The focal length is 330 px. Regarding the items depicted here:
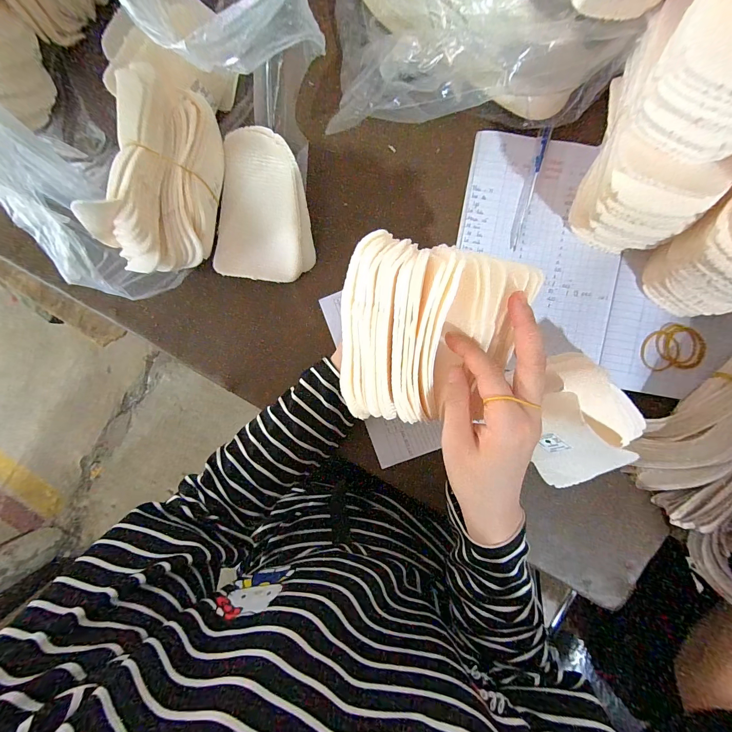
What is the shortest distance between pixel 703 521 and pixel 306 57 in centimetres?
57.4

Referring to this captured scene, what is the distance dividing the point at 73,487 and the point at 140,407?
350mm

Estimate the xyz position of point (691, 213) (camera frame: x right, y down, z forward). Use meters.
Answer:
(0.238, -0.112, 0.242)

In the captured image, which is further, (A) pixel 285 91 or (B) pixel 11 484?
(B) pixel 11 484

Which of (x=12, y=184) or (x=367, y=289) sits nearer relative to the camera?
(x=367, y=289)

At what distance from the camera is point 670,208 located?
0.24m

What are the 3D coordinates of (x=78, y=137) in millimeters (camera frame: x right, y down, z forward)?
(-319, -253, 365)

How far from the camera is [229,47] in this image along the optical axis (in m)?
0.24

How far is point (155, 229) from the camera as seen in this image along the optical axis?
284mm

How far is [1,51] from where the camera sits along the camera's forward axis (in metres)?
0.32

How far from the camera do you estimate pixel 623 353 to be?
354 millimetres

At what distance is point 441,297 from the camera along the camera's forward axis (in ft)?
0.73

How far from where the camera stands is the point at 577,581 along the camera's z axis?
374mm

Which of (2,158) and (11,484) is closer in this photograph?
(2,158)

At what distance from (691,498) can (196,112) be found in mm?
579

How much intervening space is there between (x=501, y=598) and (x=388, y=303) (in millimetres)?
260

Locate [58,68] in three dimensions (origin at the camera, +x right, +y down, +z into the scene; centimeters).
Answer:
(-33.3, -32.2, 35.7)

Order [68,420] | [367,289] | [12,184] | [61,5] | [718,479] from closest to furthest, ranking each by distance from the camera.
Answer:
[367,289], [12,184], [718,479], [61,5], [68,420]

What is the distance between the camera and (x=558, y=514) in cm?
37.8

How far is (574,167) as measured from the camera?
35.1 centimetres

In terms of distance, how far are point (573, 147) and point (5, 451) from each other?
168.4 cm

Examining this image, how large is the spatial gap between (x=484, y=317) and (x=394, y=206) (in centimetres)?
21.7

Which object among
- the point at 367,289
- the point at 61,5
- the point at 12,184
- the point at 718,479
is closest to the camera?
the point at 367,289
